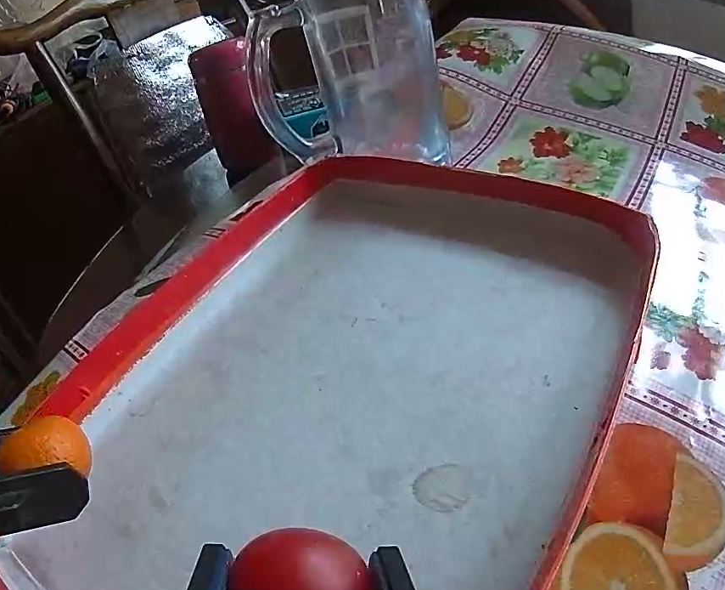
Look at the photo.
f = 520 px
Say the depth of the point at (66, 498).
13.1 cm
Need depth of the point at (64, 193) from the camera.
104.3 cm
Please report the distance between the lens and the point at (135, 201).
68.5 cm
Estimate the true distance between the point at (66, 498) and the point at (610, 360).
21.1 cm
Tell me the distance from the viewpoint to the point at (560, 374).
20.2 cm
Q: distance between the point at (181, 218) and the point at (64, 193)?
78.9 cm
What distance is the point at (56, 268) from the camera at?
110.1 cm
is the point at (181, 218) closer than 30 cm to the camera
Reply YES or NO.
NO
